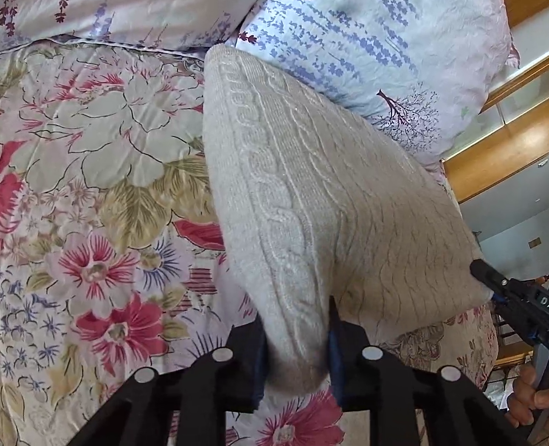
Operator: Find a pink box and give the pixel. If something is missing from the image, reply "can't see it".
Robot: can't see it
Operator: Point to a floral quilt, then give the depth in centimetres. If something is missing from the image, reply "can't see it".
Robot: (78, 185), 11 cm
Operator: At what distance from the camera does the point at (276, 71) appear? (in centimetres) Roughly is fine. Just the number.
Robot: 18
